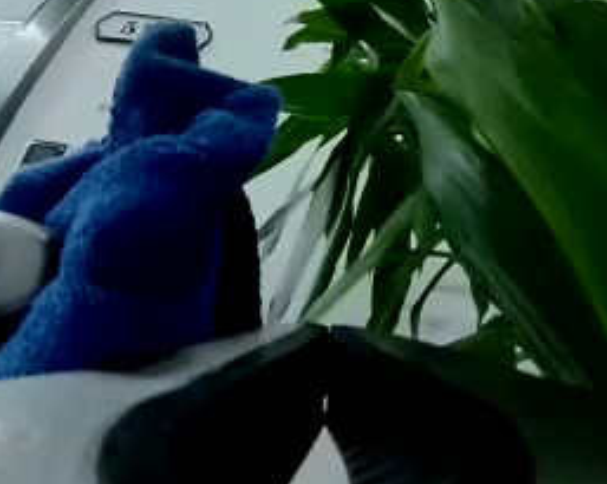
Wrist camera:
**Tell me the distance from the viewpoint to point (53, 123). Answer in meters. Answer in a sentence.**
The camera sees point (53, 123) at a depth of 0.543 m.

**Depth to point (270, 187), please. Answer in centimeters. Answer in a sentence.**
The depth of point (270, 187) is 59.0 cm.

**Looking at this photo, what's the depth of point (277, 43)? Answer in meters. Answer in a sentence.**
The distance between the lens and point (277, 43) is 0.732 m.

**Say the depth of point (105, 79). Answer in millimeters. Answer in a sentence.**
Looking through the camera, point (105, 79) is about 600 mm away.

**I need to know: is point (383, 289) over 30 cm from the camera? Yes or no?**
Yes.

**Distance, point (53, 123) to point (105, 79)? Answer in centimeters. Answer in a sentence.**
Point (105, 79) lies at a distance from point (53, 123) of about 13.7 cm.

